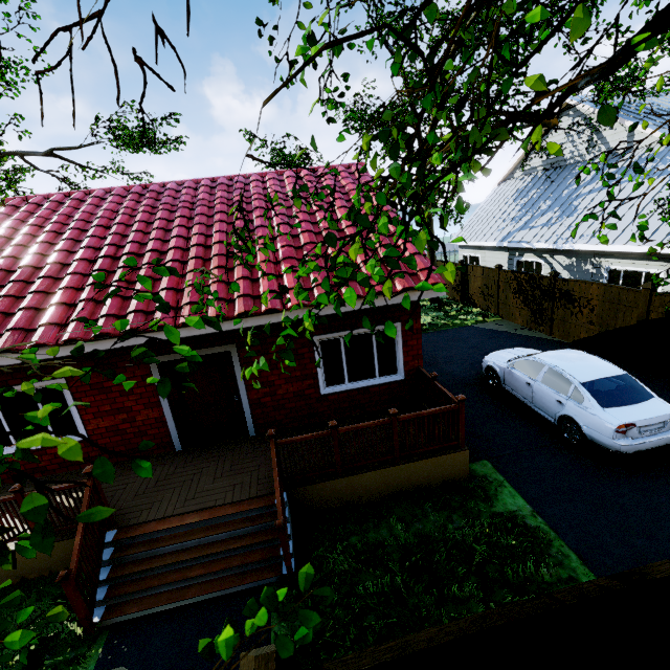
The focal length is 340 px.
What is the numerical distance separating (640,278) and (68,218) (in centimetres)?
1766

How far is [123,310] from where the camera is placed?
6422 millimetres

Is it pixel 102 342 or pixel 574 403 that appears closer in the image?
pixel 102 342

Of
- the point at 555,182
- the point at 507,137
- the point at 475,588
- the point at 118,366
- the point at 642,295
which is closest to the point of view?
the point at 507,137

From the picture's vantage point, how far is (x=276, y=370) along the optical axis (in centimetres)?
740

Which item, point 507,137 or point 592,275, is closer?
point 507,137

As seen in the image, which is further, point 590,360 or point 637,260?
point 637,260

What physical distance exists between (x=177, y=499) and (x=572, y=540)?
6588 mm

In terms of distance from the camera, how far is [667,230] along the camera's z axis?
10.2 m

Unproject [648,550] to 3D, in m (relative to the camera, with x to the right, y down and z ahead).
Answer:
(4.66, 3.20, 4.98)

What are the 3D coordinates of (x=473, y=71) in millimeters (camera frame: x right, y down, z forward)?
(937, -1779, 2264)

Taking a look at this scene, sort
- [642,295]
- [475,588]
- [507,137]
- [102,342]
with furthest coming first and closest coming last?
[642,295] > [102,342] > [475,588] > [507,137]

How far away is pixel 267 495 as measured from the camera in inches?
232

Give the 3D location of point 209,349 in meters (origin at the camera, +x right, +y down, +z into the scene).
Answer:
(-2.61, 0.29, 6.98)

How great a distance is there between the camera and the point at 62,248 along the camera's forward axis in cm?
769

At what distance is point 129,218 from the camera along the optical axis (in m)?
8.77

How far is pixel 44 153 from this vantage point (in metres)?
22.0

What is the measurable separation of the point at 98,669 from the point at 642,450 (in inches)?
374

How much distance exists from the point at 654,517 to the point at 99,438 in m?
10.4

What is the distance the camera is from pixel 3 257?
24.7ft

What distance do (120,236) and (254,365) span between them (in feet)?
24.8

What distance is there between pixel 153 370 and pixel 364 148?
6.32 m

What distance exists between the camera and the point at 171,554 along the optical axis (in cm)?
536
